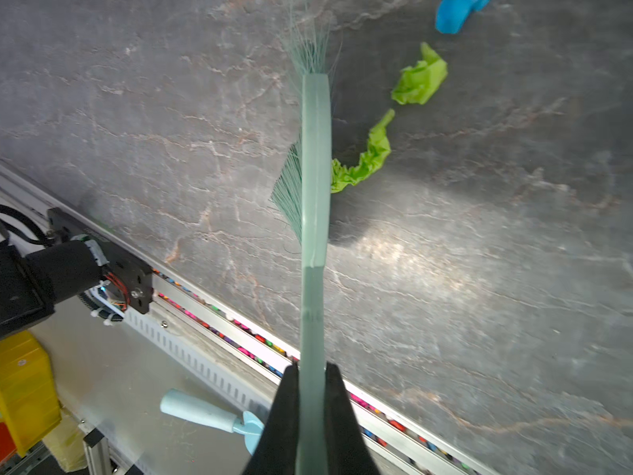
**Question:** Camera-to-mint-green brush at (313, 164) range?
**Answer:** 0.091 metres.

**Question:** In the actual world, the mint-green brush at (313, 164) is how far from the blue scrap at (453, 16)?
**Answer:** 0.115 metres.

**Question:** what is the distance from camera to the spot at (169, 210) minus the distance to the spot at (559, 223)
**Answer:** 0.125 metres.

